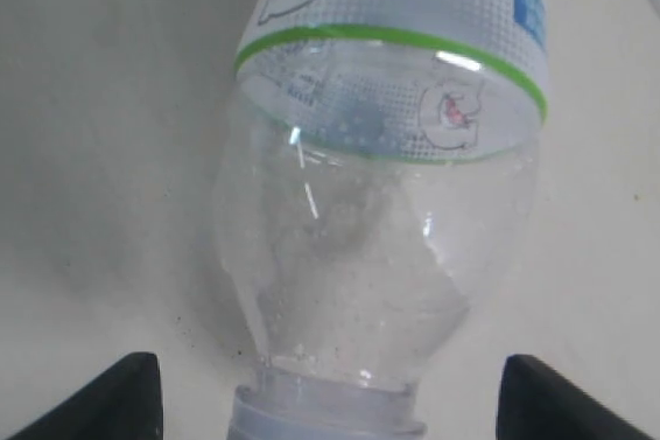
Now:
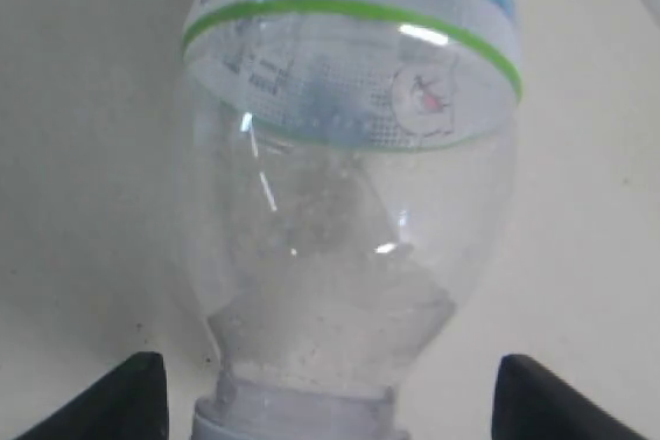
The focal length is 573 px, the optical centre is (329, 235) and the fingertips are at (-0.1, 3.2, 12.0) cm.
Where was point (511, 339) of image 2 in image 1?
[521, 342]
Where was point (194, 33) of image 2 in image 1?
[248, 53]
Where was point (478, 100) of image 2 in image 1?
[503, 119]
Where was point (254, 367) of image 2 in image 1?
[291, 358]
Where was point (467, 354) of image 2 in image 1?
[480, 356]
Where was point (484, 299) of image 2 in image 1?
[499, 305]
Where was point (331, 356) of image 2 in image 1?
[359, 351]
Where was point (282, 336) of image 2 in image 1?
[316, 332]
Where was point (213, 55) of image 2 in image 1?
[266, 75]
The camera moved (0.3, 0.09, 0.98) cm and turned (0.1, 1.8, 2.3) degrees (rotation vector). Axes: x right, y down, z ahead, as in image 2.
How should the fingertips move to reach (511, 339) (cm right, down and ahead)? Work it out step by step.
In image 1: (521, 342)
Lens distortion: small
Corrected for the turn = (521, 342) rotated by (-0.1, -1.8, -2.3) degrees = (505, 335)
Disparity in x = 505 - 511 = -6 px, too small to triangulate
Depth: about 16.4 cm
Right of the camera = (x - centre x) * depth / focal length = (511 - 329) * 16.4 / 573 = 5.2 cm
Down from the camera = (y - centre y) * depth / focal length = (339 - 235) * 16.4 / 573 = 3.0 cm
Offset = (right, down, depth) - fingertips = (5.2, 3.0, 16.4) - (-0.1, 3.2, 12.0) = (5.3, -0.2, 4.4) cm
Between the fingers? no
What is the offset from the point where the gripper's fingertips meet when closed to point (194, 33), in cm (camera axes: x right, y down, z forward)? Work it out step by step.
In image 1: (248, 53)
Lens distortion: small
Corrected for the turn = (248, 53) rotated by (-0.1, -1.8, -2.3) degrees = (222, 57)
Disparity in x = 222 - 194 = 28 px
Pixels from centre = 222 - 329 = -107 px
Depth = (focal length * move right - pixels from centre * move ahead) / disparity = (573 * 0.3 - (-107) * 0.98) / 28 = (171.9 - (-104.86)) / 28 = 276.76 / 28 = 9.9 cm
Right of the camera = (x - centre x) * depth / focal length = (194 - 329) * 9.9 / 573 = -2.3 cm
Down from the camera = (y - centre y) * depth / focal length = (33 - 235) * 9.9 / 573 = -3.5 cm
Offset = (right, down, depth) - fingertips = (-2.3, -3.5, 9.9) - (-0.1, 3.2, 12.0) = (-2.2, -6.7, -2.1) cm
Between the fingers? no
